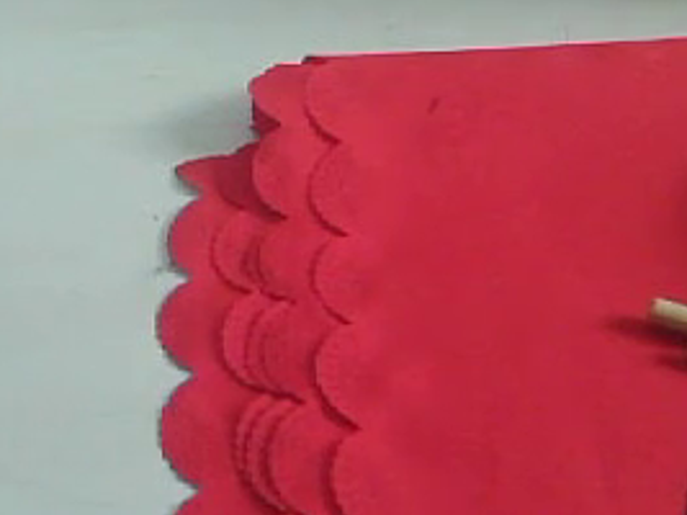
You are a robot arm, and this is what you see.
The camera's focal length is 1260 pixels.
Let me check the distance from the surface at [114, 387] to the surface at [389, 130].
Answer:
12.3 cm
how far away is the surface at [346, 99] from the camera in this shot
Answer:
39.6 cm
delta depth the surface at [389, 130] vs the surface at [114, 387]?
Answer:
7.0 cm
